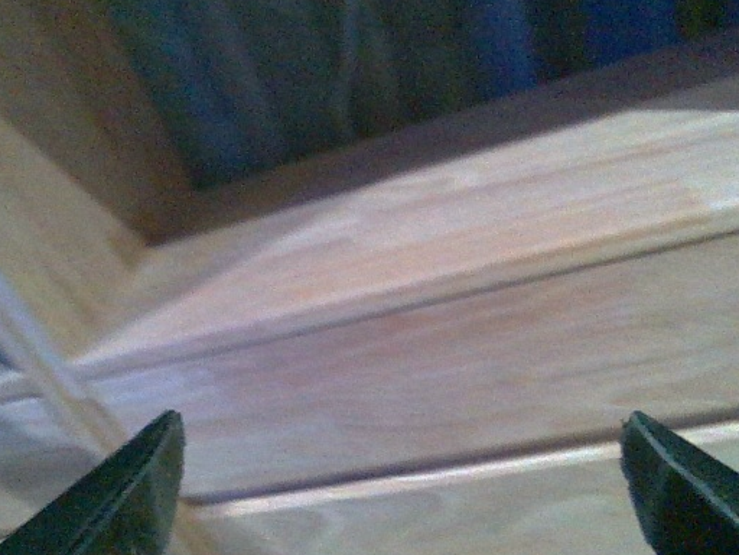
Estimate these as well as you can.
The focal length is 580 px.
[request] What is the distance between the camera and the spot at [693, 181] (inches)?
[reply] 13.4
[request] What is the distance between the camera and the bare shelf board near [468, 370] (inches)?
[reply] 14.5
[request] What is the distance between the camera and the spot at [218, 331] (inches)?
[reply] 14.5
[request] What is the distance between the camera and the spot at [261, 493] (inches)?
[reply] 17.8
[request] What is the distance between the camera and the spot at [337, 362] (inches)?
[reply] 14.6
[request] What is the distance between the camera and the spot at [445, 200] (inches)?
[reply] 16.9
